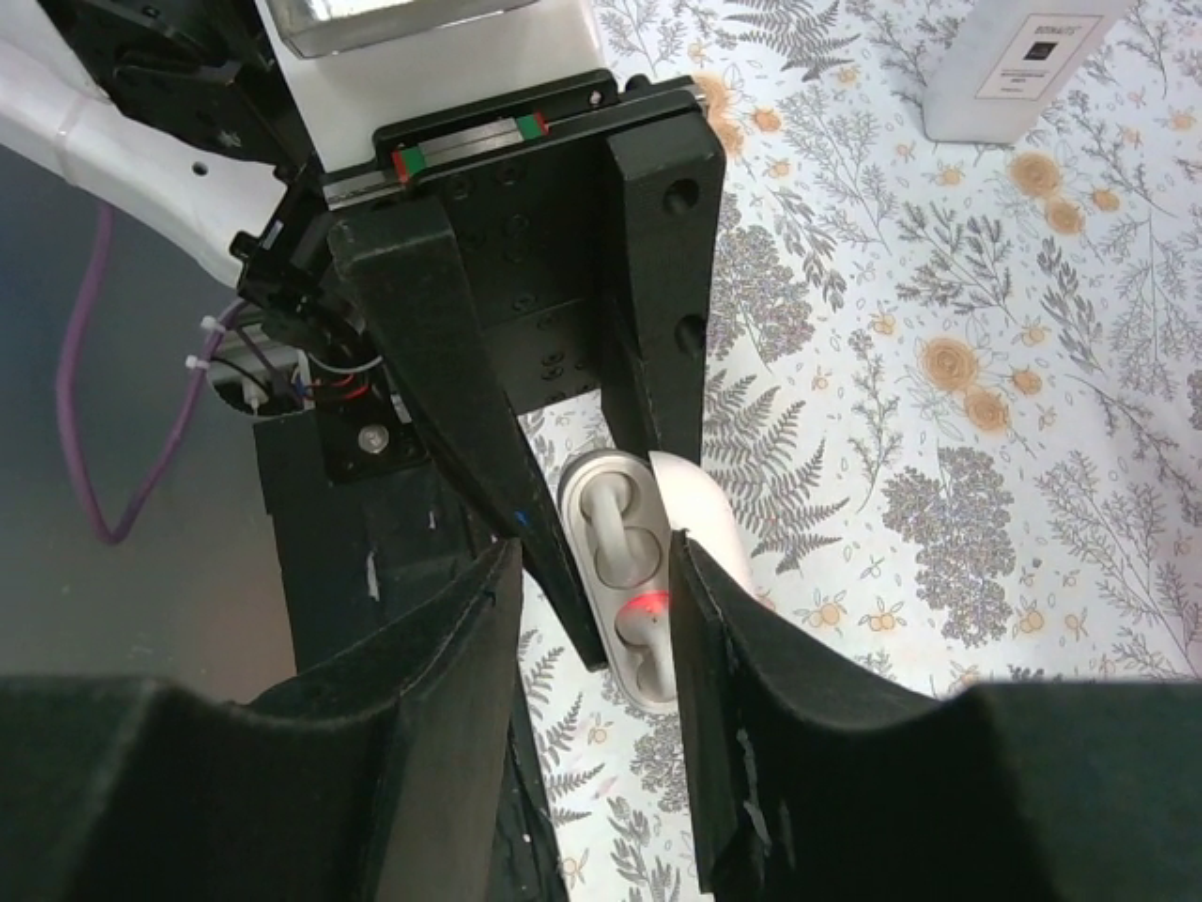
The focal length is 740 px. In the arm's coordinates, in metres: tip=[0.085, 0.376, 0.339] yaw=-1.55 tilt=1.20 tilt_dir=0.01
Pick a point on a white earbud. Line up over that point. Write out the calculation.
White earbud: pixel (641, 624)
Where the gripper would land: (593, 575)
Gap right in the image ≈ 0.011 m
Gap up in the image ≈ -0.011 m
Image right, in the arm's axes = (cos(yaw), sin(yaw)) = (cos(-1.55), sin(-1.55)) = (0.021, -1.000)
Image up, in the arm's axes = (-sin(yaw), cos(yaw)) = (1.000, 0.021)
Move = gap right × image right + gap up × image up = 0.011 × (0.021, -1.000) + (-0.011) × (1.000, 0.021) = (-0.011, -0.011) m
Target = tip + move = (0.085, 0.376) + (-0.011, -0.011) = (0.074, 0.365) m
Distance to move = √((-0.011)² + (-0.011)²) = 0.016 m
Lined up before moving (within 0.02 m)? 0.016 < 0.02, so yes
